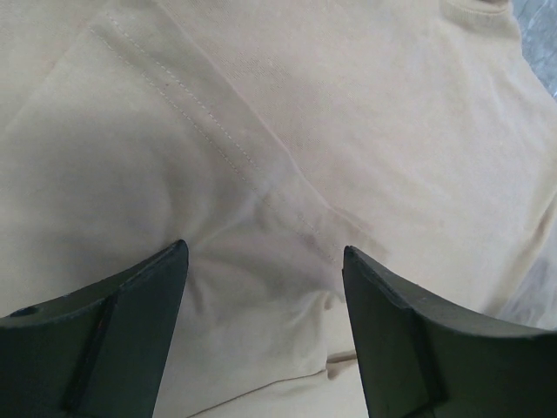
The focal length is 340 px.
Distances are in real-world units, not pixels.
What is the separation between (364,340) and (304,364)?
108mm

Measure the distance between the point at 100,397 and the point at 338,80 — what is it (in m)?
0.16

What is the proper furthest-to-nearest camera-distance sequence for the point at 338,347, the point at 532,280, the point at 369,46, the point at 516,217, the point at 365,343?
the point at 532,280 → the point at 516,217 → the point at 338,347 → the point at 369,46 → the point at 365,343

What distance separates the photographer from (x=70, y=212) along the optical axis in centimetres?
12.7

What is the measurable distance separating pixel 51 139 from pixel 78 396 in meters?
0.09

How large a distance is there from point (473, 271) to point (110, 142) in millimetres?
292

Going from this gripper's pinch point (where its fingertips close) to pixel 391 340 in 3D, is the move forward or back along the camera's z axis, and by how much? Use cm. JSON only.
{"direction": "back", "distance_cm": 6.3}

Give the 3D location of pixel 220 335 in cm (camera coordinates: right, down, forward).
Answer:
(-2.9, 6.4, 17.4)

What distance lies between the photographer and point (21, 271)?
123 mm

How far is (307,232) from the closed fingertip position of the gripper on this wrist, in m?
0.04

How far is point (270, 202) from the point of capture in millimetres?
171

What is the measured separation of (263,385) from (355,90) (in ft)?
0.57

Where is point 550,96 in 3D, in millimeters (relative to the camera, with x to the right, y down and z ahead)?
(226, -95, 279)

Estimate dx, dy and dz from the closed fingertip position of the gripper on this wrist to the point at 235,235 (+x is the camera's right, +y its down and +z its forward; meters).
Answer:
(-0.014, -0.006, 0.016)

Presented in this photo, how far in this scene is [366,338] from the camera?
0.11 metres

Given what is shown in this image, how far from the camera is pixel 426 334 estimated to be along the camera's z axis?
0.215ft

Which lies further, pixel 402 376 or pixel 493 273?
pixel 493 273

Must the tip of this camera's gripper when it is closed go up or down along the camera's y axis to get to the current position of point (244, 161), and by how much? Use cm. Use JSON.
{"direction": "up", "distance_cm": 4.1}

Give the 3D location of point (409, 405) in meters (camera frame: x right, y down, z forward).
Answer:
(0.030, 0.044, 0.076)

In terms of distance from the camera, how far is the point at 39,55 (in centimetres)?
11.1

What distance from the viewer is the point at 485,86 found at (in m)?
0.23

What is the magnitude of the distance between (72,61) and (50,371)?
0.10 meters

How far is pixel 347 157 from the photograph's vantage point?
188mm

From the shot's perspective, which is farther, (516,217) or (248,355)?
(516,217)

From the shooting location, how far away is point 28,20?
107mm

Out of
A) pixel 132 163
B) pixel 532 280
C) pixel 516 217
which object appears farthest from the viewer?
pixel 532 280

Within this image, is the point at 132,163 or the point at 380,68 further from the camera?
the point at 380,68
